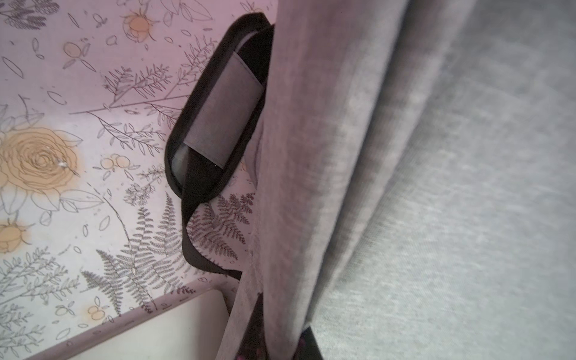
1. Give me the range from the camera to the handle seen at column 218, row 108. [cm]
18.3
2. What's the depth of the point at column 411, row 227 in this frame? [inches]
2.4
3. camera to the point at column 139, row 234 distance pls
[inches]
6.7
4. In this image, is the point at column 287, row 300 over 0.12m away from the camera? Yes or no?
No
